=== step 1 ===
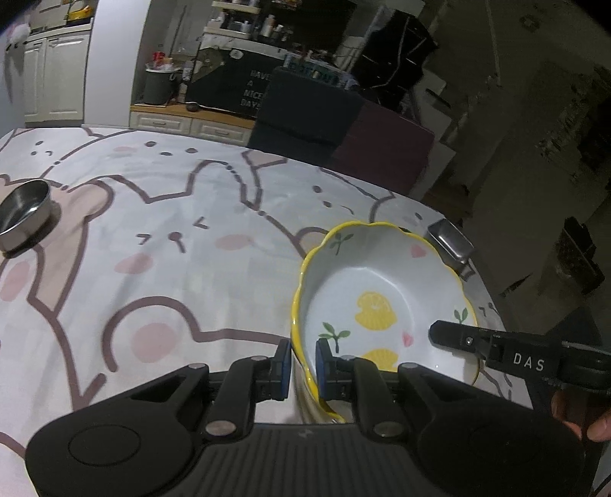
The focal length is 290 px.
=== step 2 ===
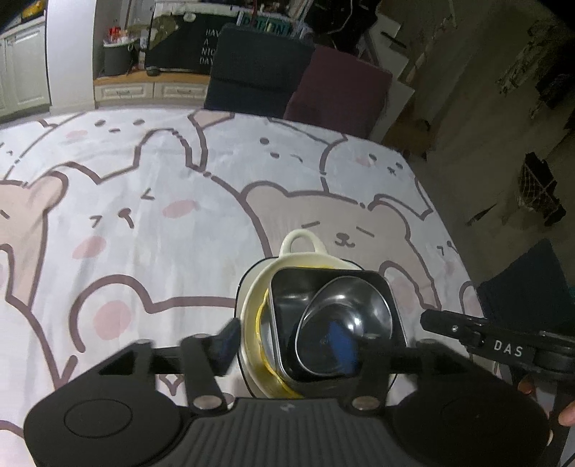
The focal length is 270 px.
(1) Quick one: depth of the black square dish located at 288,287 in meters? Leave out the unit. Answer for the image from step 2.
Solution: 0.23
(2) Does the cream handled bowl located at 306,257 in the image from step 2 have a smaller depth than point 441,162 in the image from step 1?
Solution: yes
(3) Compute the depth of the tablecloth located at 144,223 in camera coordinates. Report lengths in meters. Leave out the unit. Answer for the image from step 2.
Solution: 0.32
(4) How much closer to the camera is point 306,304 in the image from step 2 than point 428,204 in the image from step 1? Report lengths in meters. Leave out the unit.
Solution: 2.29
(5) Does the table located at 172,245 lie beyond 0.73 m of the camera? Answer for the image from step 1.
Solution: no
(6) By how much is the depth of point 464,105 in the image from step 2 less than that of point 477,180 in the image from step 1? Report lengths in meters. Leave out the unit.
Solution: 0.59
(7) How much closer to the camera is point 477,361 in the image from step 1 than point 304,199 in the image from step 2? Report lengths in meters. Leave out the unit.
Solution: 0.27
